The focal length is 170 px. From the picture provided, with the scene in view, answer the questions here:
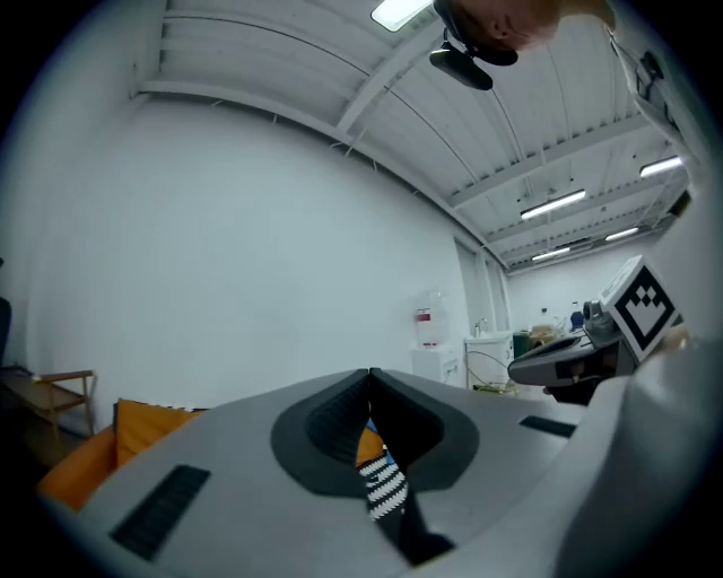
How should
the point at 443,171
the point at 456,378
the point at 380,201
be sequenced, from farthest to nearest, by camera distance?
the point at 443,171 > the point at 380,201 > the point at 456,378

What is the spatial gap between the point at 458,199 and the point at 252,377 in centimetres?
299.0

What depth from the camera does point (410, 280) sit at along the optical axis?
5.088 ft

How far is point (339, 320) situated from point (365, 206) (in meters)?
1.015

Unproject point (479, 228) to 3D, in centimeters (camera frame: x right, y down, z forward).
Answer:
(237.1, -126.2, 308.7)

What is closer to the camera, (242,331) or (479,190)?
(242,331)

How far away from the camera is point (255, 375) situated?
2.262 ft

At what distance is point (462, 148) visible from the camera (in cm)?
145.6

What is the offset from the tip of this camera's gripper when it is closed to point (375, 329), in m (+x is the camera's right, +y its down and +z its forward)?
(0.058, 0.234, 1.076)

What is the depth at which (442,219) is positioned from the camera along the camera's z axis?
240.2 centimetres

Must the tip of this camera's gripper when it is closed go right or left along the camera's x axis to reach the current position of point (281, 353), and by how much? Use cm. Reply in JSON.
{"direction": "left", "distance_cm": 44.1}

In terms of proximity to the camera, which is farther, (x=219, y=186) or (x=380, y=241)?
(x=380, y=241)

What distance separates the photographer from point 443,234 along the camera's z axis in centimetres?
228.0

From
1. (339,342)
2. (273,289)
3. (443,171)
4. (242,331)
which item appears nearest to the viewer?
(242,331)

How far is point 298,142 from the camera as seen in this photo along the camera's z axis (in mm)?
1129

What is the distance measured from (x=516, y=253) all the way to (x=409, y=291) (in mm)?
4450

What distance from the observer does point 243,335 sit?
2.305 feet

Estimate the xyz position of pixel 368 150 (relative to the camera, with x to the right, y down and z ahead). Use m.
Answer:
(0.024, -1.347, 1.395)

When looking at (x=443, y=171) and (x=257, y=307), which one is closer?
(x=257, y=307)

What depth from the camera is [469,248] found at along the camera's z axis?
3326 millimetres

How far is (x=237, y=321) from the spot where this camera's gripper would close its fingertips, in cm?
86.8

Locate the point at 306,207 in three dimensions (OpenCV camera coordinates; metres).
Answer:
(-0.408, -0.559, 1.067)

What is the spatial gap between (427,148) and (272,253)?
6.328 ft

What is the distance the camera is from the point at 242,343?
69.1cm

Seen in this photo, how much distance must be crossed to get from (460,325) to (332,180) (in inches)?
84.54

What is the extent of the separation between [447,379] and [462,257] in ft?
8.326

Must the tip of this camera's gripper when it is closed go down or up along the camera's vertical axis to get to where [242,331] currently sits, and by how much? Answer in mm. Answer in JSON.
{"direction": "down", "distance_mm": 153}
